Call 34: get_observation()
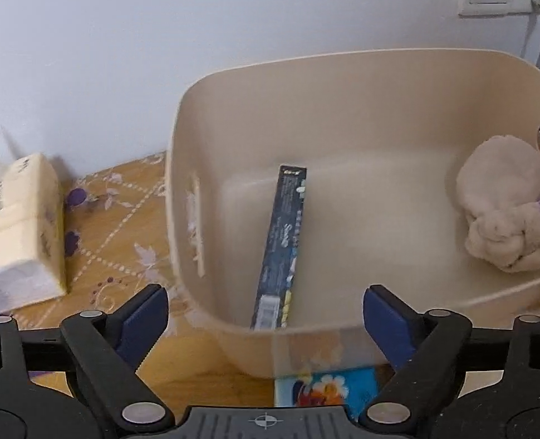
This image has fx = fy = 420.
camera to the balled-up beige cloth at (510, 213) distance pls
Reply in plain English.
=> The balled-up beige cloth at (510, 213) is at a depth of 10.8 inches.
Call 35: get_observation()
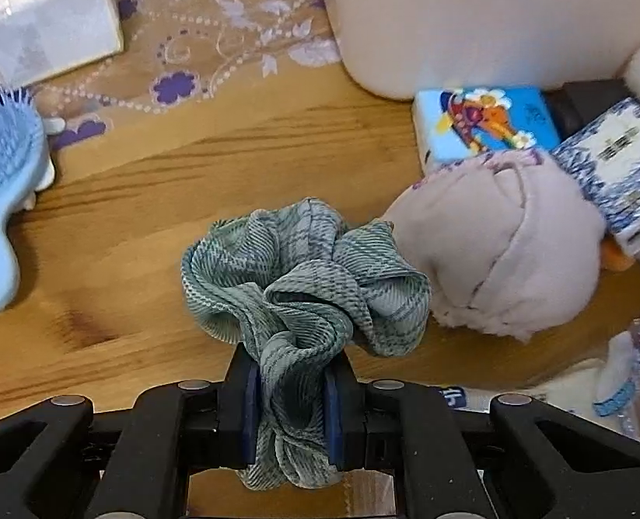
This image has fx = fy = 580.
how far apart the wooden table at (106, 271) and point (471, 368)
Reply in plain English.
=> distance from the wooden table at (106, 271) to point (471, 368) is roughly 6.6 inches
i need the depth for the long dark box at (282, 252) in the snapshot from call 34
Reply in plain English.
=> The range from the camera to the long dark box at (282, 252) in the snapshot from call 34 is 11.9 inches.
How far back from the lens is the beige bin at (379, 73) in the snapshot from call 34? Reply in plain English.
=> Along the camera's viewing axis, the beige bin at (379, 73) in the snapshot from call 34 is 12.1 inches out.
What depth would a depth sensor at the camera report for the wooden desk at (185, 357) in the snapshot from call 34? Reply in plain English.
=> The wooden desk at (185, 357) in the snapshot from call 34 lies at roughly 11.1 inches from the camera.
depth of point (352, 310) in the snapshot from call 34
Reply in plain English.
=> The depth of point (352, 310) in the snapshot from call 34 is 11.7 inches.
